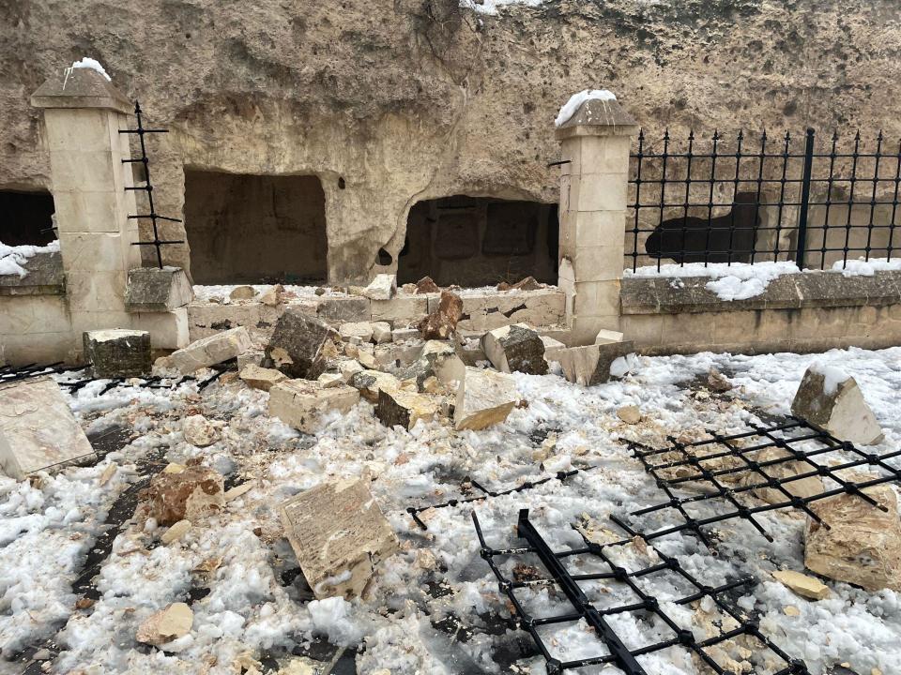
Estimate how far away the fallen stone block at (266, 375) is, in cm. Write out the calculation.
Edges: (241, 370), (284, 380)
Actual size ≈ 34.0 cm
Size in pixels = √((284 − 241)² + (380 − 370)²) = 44 px
Focal length ≈ 580 px
Distance = focal length × actual size / size in pixels = 580 × 34.0 / 44 = 448.2 cm
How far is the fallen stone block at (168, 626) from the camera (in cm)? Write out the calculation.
Edges: (137, 641), (192, 610)
Actual size ≈ 22.9 cm
Size in pixels = √((192 − 137)² + (641 − 610)²) = 63 px
Distance = focal length × actual size / size in pixels = 580 × 22.9 / 63 = 210.8 cm
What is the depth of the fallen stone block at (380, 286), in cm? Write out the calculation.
Edges: (363, 291), (396, 291)
Actual size ≈ 31.5 cm
Size in pixels = 396 − 363 = 33 px
Distance = focal length × actual size / size in pixels = 580 × 31.5 / 33 = 553.6 cm
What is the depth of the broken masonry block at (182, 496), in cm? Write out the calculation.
Edges: (148, 494), (224, 494)
Actual size ≈ 36.7 cm
Size in pixels = 224 − 148 = 76 px
Distance = focal length × actual size / size in pixels = 580 × 36.7 / 76 = 280.1 cm
